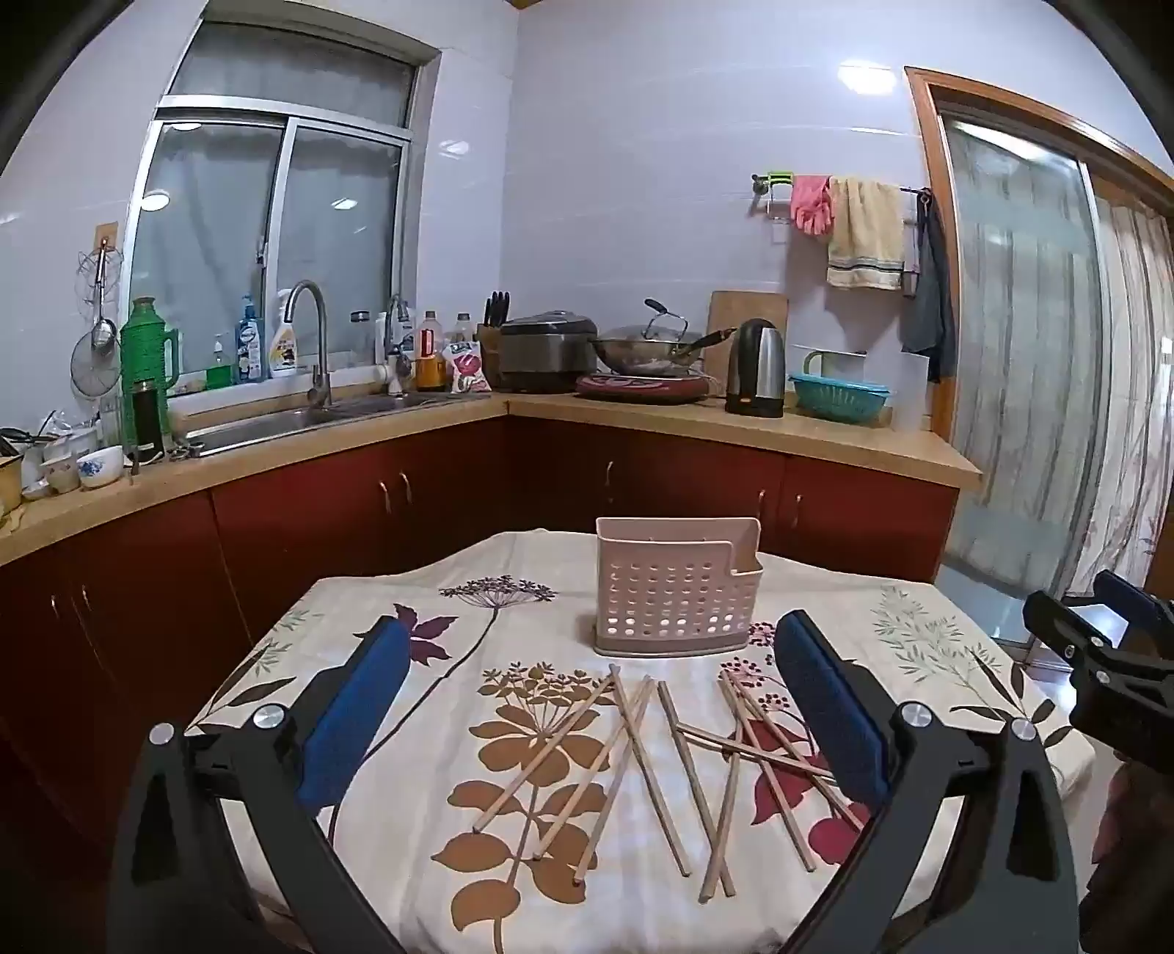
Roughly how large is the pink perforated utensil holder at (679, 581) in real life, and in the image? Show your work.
True span ~ 15.8 cm
Edges: (678, 518), (678, 655)
Apparent span = 655 - 518 = 137 px
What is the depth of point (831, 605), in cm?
57.1
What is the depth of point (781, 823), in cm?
26.2
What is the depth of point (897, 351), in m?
1.069
